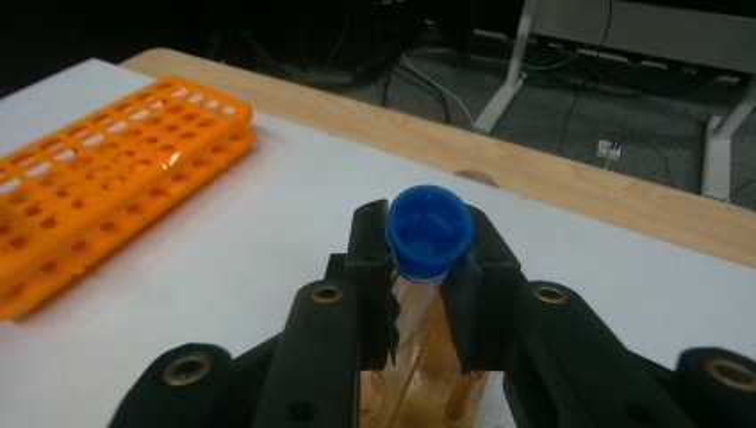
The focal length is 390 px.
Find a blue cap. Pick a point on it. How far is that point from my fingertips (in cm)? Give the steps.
Where the fingertips would meet: at (408, 236), depth ≈ 11.2 cm
Blue cap: at (428, 213), depth ≈ 9.5 cm
Forward = object depth - fingertip depth = 9.5 - 11.2 = -1.7 cm
Right of the fingertips ≈ 0.4 cm
Down from the fingertips ≈ -0.7 cm
Distance = √(forward² + right² + down²) = √((-1.7)² + 0.4² + (-0.7)²) = 1.9 cm
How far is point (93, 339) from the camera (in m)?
0.255
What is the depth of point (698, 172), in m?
1.284
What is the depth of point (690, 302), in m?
0.263
